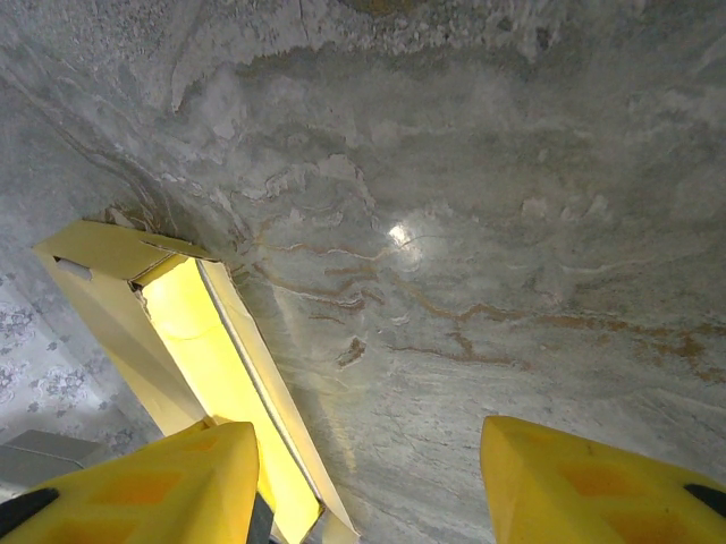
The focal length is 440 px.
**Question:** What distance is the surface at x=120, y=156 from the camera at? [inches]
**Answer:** 7.4 inches.

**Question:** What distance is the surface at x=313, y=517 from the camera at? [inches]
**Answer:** 10.4 inches.

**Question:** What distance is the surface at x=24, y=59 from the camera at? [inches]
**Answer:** 7.6 inches.

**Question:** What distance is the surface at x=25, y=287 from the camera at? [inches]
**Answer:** 22.3 inches.

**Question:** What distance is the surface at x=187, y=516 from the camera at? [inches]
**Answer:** 2.4 inches.

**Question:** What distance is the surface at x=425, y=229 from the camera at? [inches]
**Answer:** 4.3 inches.

